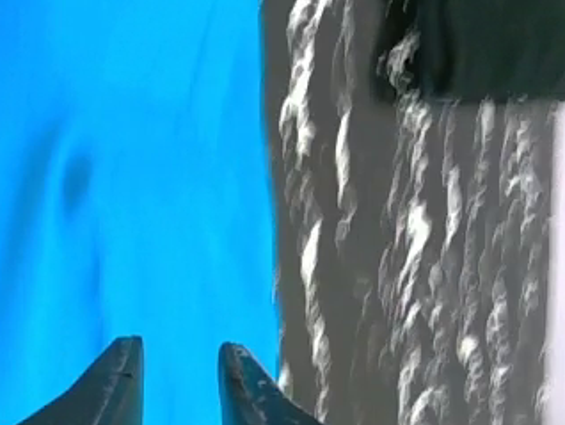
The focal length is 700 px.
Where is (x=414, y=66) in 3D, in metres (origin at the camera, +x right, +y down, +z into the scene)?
(0.089, -0.099, 0.499)

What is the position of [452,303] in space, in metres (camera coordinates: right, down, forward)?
(0.134, 0.073, 0.572)

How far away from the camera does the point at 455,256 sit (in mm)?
571

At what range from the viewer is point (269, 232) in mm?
388

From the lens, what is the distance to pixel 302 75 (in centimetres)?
41.1

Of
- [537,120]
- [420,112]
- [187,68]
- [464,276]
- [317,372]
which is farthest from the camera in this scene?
[537,120]

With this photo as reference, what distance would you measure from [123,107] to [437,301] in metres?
0.336

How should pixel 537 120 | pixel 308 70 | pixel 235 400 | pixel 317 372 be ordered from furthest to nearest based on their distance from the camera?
pixel 537 120 > pixel 317 372 > pixel 308 70 > pixel 235 400

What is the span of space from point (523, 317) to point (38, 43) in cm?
55.4

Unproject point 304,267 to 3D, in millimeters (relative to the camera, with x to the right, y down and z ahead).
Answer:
(13, 34, 423)

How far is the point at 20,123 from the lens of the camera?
0.264 m

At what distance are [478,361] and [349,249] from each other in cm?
23.3

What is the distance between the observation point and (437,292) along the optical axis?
55.3cm

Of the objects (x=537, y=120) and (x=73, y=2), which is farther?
(x=537, y=120)

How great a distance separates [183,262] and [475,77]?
26.0 centimetres

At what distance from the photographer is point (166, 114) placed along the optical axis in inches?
12.57

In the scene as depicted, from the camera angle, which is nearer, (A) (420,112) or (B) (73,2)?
(B) (73,2)

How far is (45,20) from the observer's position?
26.7cm

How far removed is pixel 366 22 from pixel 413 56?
56 millimetres

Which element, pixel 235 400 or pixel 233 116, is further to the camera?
pixel 233 116

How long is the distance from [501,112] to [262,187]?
308 millimetres

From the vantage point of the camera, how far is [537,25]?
0.524 metres

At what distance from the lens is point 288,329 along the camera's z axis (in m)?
0.416
